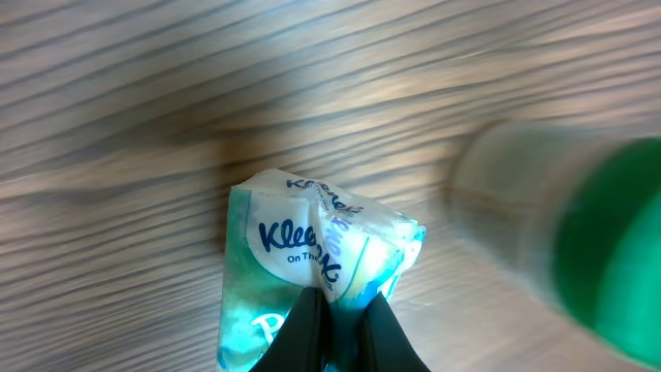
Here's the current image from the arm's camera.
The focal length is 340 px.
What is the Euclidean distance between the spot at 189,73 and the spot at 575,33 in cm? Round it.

approx 17 cm

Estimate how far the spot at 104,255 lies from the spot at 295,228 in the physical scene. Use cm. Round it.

~9 cm

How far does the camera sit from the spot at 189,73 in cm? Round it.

12 cm from the camera.

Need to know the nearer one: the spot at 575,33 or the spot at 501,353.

The spot at 575,33, I think.

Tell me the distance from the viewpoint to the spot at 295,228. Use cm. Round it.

That's 9 cm.

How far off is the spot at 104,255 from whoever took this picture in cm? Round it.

It's roughly 13 cm from the lens.

